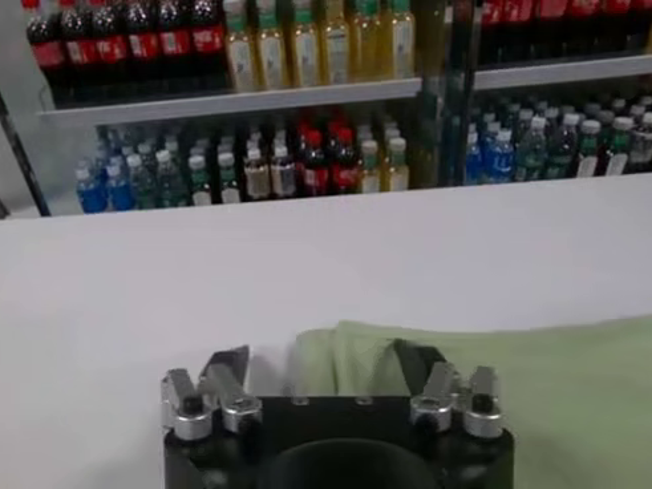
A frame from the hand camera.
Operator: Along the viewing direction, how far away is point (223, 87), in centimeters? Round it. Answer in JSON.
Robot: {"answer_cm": 101}
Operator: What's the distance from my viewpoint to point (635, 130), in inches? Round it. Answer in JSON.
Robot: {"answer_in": 45}
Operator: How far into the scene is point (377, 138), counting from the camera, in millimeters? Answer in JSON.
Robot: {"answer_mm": 1200}
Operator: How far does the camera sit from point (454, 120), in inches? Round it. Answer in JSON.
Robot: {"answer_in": 38}
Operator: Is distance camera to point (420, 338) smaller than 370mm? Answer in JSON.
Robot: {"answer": true}
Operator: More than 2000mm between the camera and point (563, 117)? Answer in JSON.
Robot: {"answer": false}
